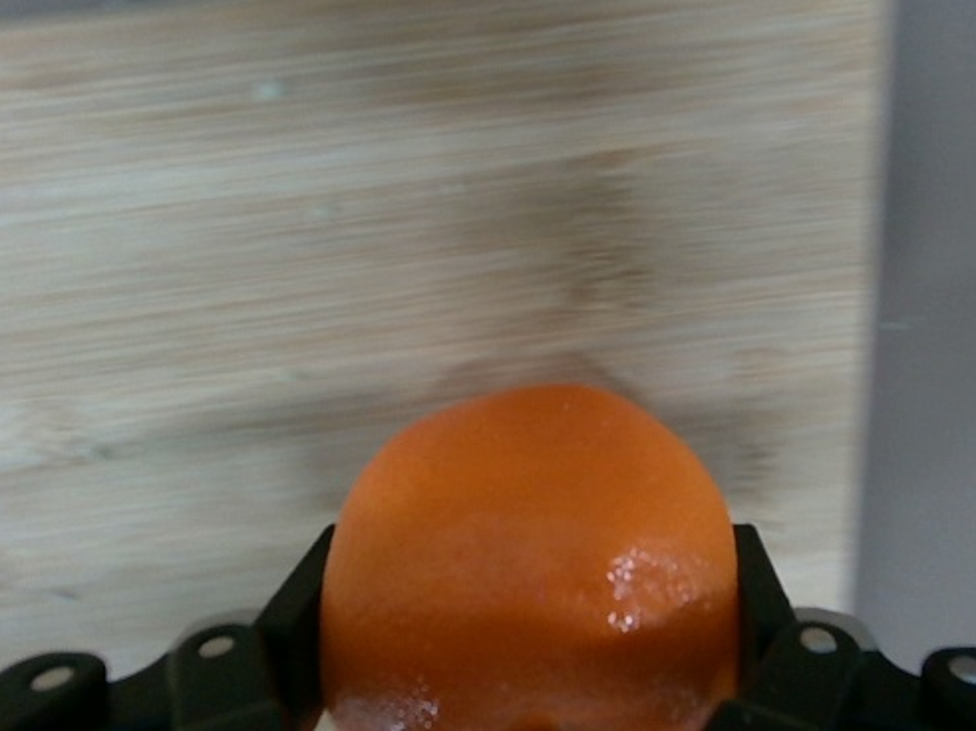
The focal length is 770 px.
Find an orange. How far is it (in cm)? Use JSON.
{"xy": [531, 567], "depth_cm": 11.3}
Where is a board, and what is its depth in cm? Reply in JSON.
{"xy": [261, 225], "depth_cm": 14.8}
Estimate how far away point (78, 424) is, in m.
0.163
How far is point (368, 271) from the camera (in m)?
0.155
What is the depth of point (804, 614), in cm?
11.8
